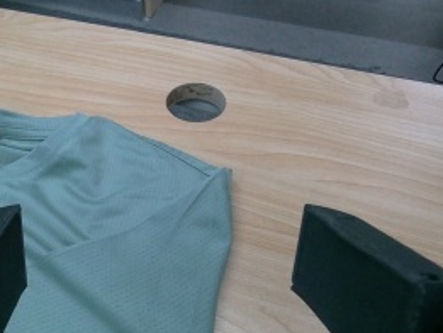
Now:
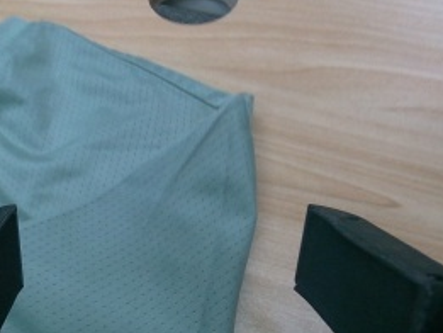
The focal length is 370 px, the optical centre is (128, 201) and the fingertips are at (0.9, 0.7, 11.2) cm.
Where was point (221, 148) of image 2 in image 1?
[211, 200]
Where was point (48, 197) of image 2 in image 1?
[100, 227]
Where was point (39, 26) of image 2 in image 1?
[95, 119]
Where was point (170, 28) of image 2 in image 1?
[180, 123]
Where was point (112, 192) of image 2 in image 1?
[142, 225]
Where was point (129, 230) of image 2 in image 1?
[153, 248]
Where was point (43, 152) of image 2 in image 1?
[97, 198]
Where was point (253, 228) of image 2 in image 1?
[229, 249]
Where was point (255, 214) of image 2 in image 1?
[231, 241]
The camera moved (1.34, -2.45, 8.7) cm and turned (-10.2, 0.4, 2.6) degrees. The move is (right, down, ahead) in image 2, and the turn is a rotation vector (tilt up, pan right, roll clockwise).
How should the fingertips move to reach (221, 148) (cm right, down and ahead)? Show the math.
Match in image 1: (211, 200)
Lens distortion: small
With the camera's turn undone = (211, 200) rotated by (10.2, -0.4, -2.6) degrees = (208, 130)
Parallax in y = 130 - 148 = -18 px
Pixels from centre = 130 - 201 = -71 px
Depth = (focal length · move down - pixels from centre · move ahead) / parallax = (370 · (-2.45) - (-71) · 8.7) / (-18) = (-906.5 - (-617.7)) / (-18) = -288.8 / (-18) = 16.0 cm
Right of the camera = (x - centre x) · depth / focal length = (221 - 128) · 16.0 / 370 = 4.0 cm
Down from the camera = (y - centre y) · depth / focal length = (148 - 201) · 16.0 / 370 = -2.3 cm
Offset = (right, down, depth) - fingertips = (4.0, -2.3, 16.0) - (0.9, 0.7, 11.2) = (3.1, -3.0, 4.8) cm
Between the fingers? no
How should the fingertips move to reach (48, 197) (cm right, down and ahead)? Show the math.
Match in image 1: (100, 227)
Lens distortion: small
With the camera's turn undone = (100, 227) rotated by (10.2, -0.4, -2.6) degrees = (97, 162)
Parallax in x = 97 - 48 = 49 px
Pixels from centre = 97 - 128 = -31 px
Depth = (focal length · move right - pixels from centre · move ahead) / parallax = (370 · 1.34 - (-31) · 8.7) / 49 = (495.8 - (-269.7)) / 49 = 765.5 / 49 = 15.6 cm
Right of the camera = (x - centre x) · depth / focal length = (48 - 128) · 15.6 / 370 = -3.4 cm
Down from the camera = (y - centre y) · depth / focal length = (197 - 201) · 15.6 / 370 = -0.2 cm
Offset = (right, down, depth) - fingertips = (-3.4, -0.2, 15.6) - (0.9, 0.7, 11.2) = (-4.3, -0.9, 4.4) cm
Between the fingers? no
